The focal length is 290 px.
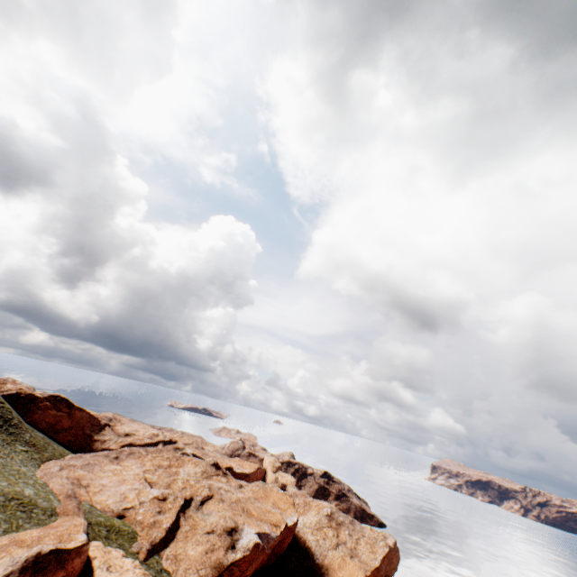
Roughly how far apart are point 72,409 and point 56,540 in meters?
45.4

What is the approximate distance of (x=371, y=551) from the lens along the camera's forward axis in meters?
53.2

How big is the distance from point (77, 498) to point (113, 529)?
6869 mm

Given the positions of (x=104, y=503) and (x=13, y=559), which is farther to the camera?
(x=104, y=503)

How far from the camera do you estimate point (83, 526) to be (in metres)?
26.2

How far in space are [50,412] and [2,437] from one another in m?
17.9

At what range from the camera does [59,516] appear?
93.3 feet

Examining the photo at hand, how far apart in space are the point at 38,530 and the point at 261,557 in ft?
77.4

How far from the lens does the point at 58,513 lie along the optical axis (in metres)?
28.7

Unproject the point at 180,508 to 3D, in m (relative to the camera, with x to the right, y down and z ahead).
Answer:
(-14.38, 29.30, 38.50)

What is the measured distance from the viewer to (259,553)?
109 feet

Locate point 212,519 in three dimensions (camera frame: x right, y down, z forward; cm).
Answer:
(-1013, 3076, 3838)

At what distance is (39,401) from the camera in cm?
5488

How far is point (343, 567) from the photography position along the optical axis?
157 ft

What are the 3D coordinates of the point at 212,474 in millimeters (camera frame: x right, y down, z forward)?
(-15431, 37710, 58438)

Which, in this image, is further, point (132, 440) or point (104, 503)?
point (132, 440)

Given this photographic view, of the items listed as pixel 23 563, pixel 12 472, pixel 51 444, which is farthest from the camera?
pixel 51 444

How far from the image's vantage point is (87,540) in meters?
24.1

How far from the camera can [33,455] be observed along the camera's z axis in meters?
40.6

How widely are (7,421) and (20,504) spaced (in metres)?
22.9

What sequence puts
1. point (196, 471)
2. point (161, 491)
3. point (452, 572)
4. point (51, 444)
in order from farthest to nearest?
point (452, 572) > point (196, 471) > point (51, 444) > point (161, 491)

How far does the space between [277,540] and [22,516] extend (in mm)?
29045

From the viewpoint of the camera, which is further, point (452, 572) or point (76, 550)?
point (452, 572)
